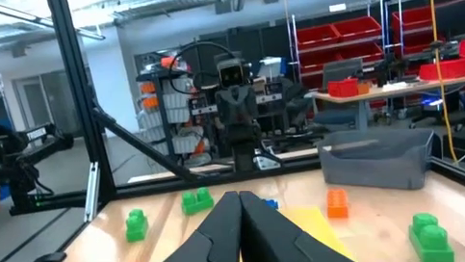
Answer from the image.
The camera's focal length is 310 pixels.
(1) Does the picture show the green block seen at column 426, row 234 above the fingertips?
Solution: no
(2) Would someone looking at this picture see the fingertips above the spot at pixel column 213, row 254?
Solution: yes
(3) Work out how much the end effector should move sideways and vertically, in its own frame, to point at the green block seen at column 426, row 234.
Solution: right: 248 mm, then down: 164 mm
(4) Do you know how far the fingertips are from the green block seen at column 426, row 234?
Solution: 364 mm
